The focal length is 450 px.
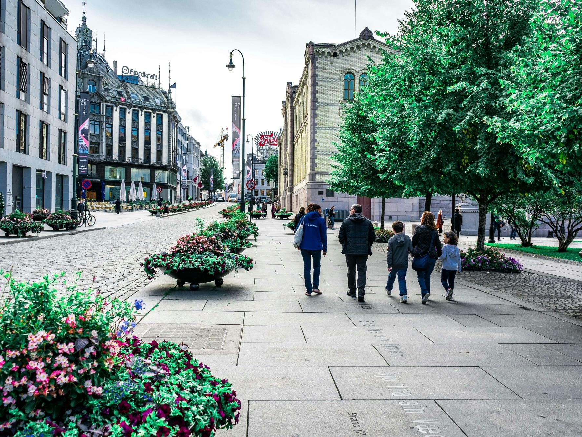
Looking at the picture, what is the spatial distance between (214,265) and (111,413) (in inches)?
252

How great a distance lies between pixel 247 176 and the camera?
35.2 m

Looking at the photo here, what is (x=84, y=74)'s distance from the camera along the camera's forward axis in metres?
69.3

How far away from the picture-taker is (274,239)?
2199 centimetres

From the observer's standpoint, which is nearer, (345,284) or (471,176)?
(345,284)

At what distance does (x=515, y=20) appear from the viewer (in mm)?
12544

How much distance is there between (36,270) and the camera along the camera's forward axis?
34.3 feet

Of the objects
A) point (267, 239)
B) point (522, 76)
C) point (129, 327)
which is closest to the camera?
point (129, 327)

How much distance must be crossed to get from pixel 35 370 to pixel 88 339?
0.25 metres

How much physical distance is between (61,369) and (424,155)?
12031 mm

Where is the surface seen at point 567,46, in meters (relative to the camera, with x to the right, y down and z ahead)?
(4.39, -2.73, 7.29)

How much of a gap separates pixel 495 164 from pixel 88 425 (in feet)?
39.3

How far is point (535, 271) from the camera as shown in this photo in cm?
1287

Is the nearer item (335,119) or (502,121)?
(502,121)

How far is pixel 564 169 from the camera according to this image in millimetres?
8588

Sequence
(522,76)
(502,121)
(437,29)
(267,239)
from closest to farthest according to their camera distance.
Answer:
(522,76)
(502,121)
(437,29)
(267,239)

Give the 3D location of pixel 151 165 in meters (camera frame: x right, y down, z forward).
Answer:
(-24.14, -9.10, 78.10)

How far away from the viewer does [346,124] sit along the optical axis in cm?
2238

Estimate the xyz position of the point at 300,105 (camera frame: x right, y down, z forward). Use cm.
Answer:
(107, -1337, 5368)

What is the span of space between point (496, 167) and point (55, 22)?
122ft

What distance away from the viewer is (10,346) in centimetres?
195

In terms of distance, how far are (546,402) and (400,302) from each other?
4.36 m

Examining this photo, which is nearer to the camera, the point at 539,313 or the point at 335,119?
the point at 539,313
